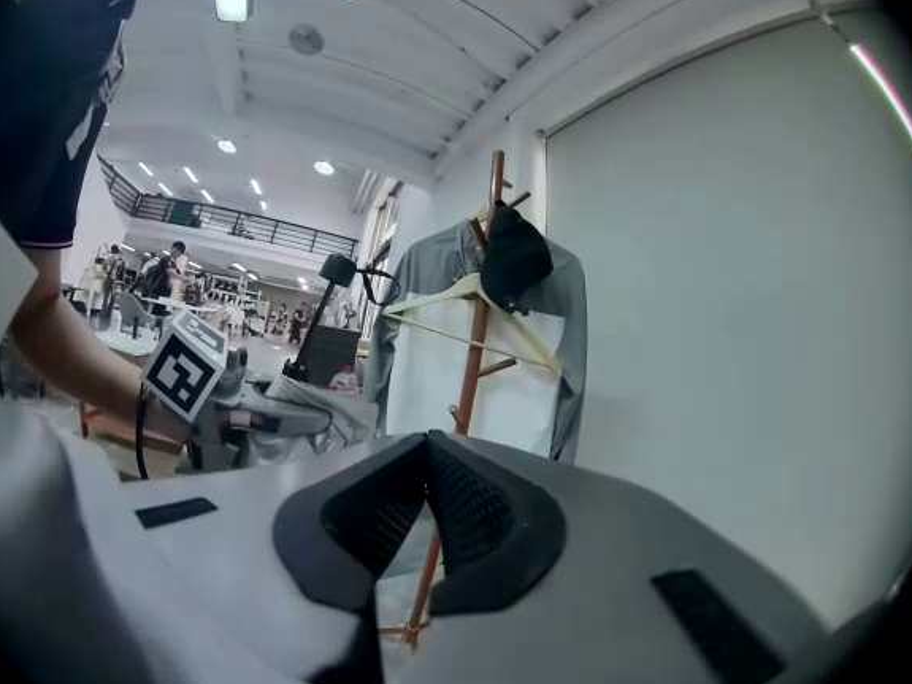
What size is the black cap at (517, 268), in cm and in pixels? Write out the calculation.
True size ≈ 13.6 cm
Edge pixels: (487, 238), (536, 287)
Size in the image = sqrt((536 - 487)^2 + (287 - 238)^2) = 69 px
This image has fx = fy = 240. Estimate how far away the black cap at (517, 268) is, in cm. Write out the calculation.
Depth = focal length * true size / size in the image = 240 * 13.6 / 69 = 47.3 cm
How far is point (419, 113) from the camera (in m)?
1.634
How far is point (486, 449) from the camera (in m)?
0.090
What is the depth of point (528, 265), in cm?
43.4
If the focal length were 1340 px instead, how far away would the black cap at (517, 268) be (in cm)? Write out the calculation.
Depth = focal length * true size / size in the image = 1340 * 13.6 / 69 = 264.1 cm
